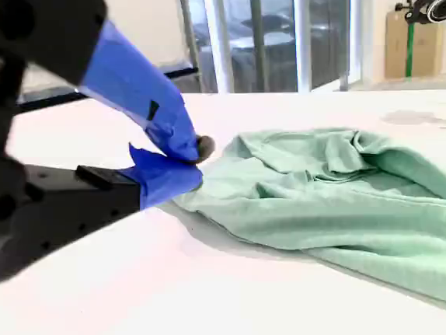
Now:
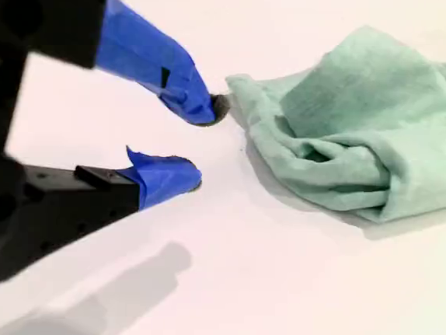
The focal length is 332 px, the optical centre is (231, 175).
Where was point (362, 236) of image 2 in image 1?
[319, 271]
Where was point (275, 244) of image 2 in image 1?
[240, 294]
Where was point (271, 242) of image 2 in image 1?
[236, 294]
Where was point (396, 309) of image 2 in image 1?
[365, 329]
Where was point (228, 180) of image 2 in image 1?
[184, 246]
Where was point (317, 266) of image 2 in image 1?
[284, 306]
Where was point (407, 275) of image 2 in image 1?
[366, 296]
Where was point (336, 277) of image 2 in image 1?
[304, 312]
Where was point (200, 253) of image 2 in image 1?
[164, 320]
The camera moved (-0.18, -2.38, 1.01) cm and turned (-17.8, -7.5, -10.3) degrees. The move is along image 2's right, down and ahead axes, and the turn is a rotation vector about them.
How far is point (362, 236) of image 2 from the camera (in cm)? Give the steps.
In image 1: (319, 271)
Lens distortion: too large to triangulate
Depth by eye ~ 16.4 cm
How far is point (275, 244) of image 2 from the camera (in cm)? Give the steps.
In image 1: (240, 294)
Lens distortion: too large to triangulate
Depth by eye ~ 16.1 cm
